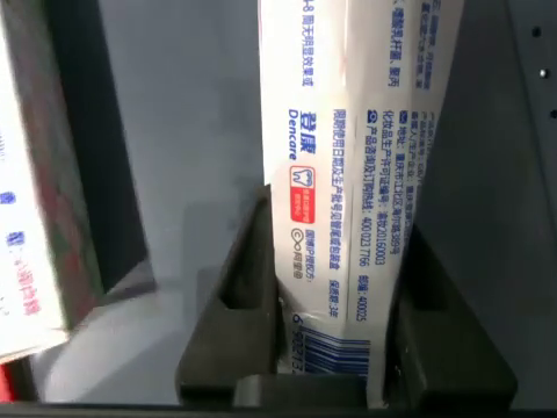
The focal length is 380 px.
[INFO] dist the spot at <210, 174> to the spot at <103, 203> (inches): 2
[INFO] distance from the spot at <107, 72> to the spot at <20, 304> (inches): 4
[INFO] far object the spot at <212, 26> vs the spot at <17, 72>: spot at <212, 26>
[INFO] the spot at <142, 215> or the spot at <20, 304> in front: spot at <20, 304>
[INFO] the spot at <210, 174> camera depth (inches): 7
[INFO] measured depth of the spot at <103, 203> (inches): 6
